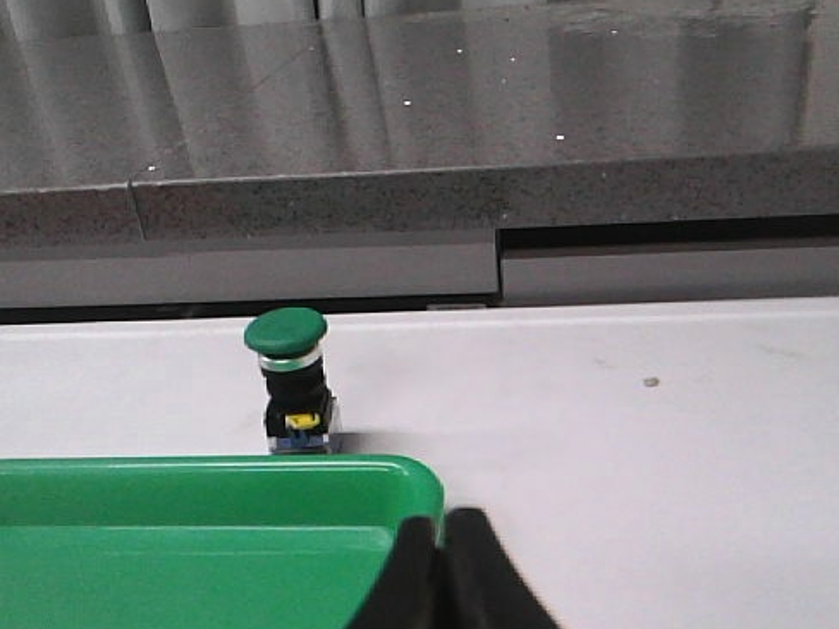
the green button @ (286, 332) z distance from camera: 38.7 cm.
the green button @ (286, 332) lateral offset: Left: 7.3 cm.
